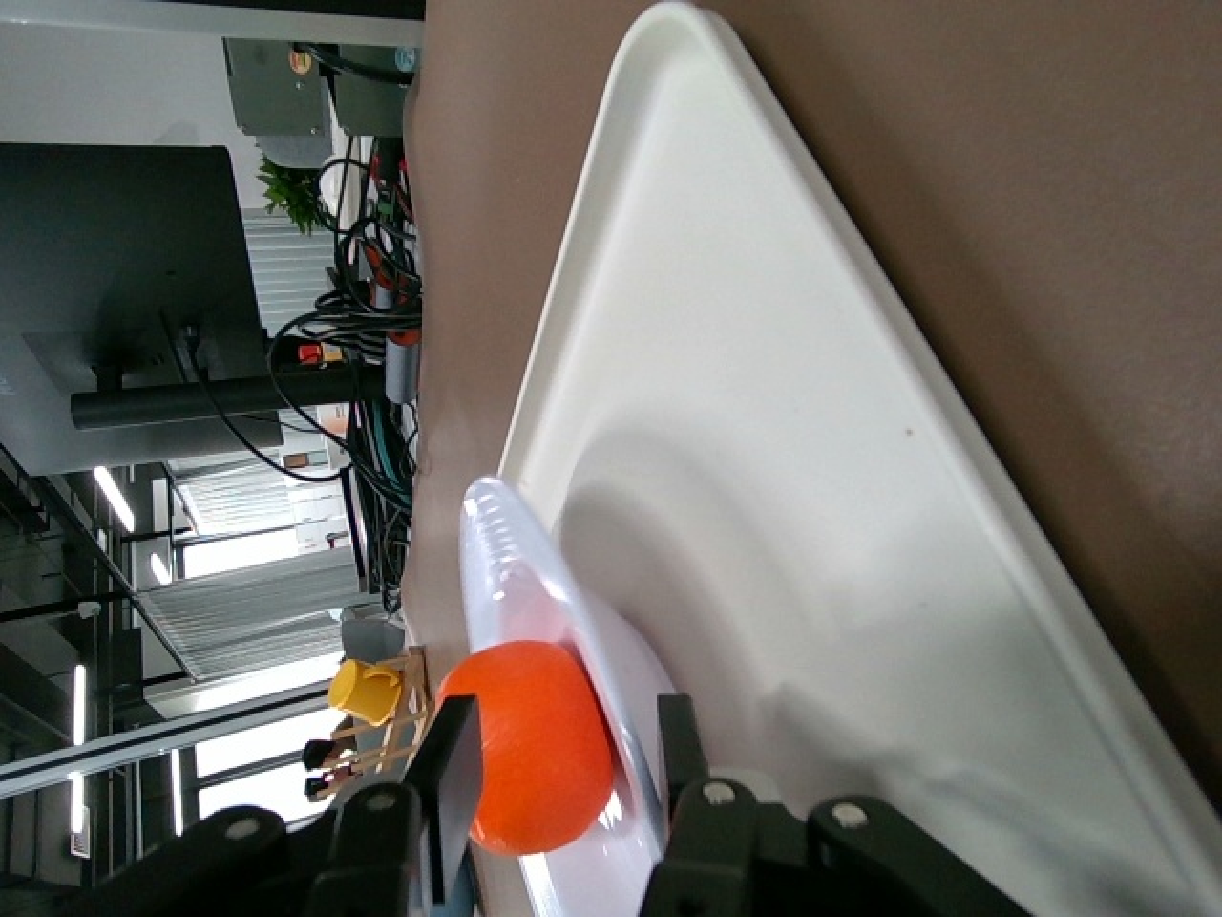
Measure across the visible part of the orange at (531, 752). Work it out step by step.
Actual size ≈ 5.6 cm
Edges: (506, 645), (554, 847)
Size in pixels = √((554 - 506)² + (847 - 645)²) = 208 px
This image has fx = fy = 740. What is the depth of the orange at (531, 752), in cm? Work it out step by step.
Distance from the camera = focal length × actual size / size in pixels = 740 × 5.6 / 208 = 19.9 cm
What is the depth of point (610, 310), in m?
0.233
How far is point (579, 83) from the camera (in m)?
0.237
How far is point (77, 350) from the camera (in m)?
0.780
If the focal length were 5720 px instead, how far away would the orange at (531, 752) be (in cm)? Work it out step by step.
Distance from the camera = focal length × actual size / size in pixels = 5720 × 5.6 / 208 = 154.0 cm
